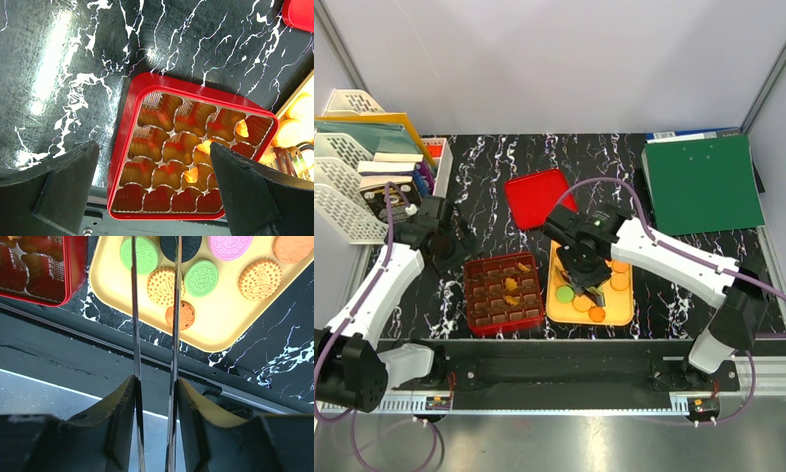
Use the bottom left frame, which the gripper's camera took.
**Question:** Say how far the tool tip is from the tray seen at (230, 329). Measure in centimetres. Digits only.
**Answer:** 18.3

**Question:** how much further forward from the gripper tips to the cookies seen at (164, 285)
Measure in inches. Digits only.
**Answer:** 5.4

